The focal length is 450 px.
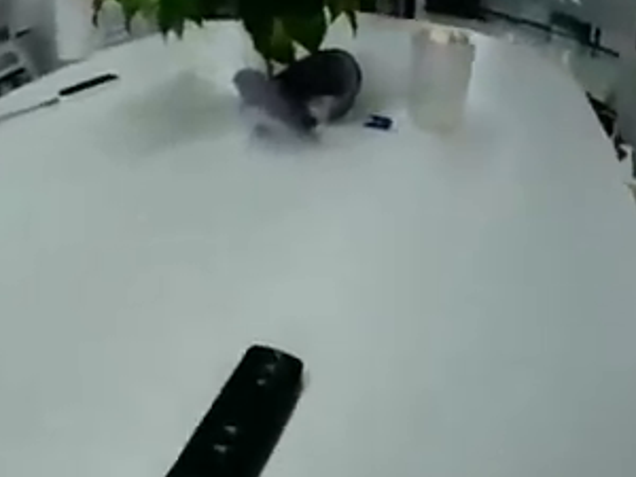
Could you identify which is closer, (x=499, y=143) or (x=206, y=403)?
(x=206, y=403)

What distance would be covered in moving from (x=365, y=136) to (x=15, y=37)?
244.5cm

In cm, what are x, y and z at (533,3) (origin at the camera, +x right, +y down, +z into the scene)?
(267.9, -283.7, 439.6)

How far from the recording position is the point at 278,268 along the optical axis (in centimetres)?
34.1

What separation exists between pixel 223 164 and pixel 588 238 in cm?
39.7

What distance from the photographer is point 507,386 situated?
0.263m

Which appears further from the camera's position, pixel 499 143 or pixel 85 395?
pixel 499 143

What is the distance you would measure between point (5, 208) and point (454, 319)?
0.454 m

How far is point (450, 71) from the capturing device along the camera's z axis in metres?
0.524

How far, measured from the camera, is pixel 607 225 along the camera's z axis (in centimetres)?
43.5

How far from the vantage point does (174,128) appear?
0.554 m

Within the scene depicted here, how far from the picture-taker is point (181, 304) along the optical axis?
30.4cm

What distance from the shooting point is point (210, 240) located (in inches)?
14.32

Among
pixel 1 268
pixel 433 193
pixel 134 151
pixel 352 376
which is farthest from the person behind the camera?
pixel 134 151

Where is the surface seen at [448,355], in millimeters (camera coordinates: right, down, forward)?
(88, 74, 282)

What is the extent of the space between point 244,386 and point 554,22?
582.4 cm

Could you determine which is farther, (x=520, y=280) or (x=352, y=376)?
(x=520, y=280)

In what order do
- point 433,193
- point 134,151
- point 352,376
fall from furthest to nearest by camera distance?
1. point 134,151
2. point 433,193
3. point 352,376

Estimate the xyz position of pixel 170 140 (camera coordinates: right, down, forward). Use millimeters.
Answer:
(-176, -123, 520)

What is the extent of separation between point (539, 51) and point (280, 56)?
3.633 ft

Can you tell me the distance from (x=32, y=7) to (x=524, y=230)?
2.791 m

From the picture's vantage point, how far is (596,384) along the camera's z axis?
265 millimetres

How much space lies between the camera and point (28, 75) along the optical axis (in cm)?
206.5
